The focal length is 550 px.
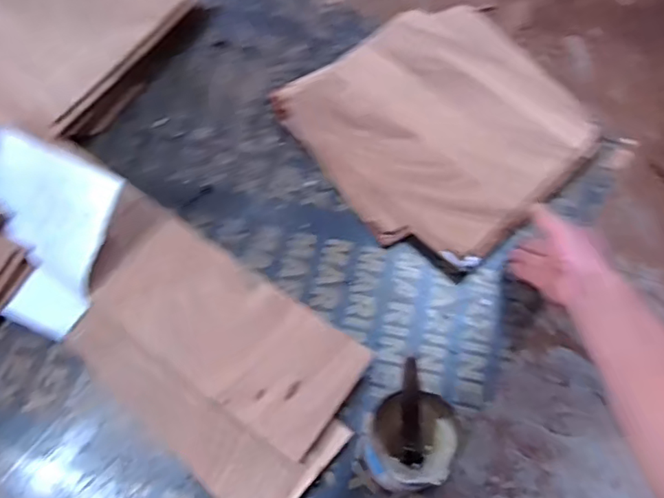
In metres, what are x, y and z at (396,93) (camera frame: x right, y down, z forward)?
(0.088, -0.210, 0.755)

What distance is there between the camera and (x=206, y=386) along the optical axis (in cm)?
59.3

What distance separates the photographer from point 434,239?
679mm

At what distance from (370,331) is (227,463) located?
214mm

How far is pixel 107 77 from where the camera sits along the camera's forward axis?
78.4cm

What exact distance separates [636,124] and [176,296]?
5.739 feet

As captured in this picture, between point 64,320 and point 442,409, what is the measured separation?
1.445ft

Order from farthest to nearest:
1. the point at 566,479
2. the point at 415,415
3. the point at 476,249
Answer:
the point at 566,479 > the point at 476,249 > the point at 415,415

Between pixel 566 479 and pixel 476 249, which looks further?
pixel 566 479

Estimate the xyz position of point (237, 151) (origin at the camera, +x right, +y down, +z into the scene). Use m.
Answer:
(-0.131, -0.134, 0.766)

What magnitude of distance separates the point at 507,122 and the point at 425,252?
0.218m

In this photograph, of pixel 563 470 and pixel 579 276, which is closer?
pixel 579 276

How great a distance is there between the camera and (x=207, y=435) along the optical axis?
0.577m

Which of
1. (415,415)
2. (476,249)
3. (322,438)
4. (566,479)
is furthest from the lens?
(566,479)

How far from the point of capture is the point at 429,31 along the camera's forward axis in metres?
0.809

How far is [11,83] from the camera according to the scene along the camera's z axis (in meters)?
0.786

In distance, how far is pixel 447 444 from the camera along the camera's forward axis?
1.723 feet

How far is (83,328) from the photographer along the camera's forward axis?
637 mm

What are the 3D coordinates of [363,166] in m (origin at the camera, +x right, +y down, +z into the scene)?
(0.041, -0.108, 0.724)

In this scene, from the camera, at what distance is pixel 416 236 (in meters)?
0.683

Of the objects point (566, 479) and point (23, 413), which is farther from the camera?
point (566, 479)

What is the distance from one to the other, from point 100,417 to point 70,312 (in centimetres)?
12.9

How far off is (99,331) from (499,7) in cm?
196.6
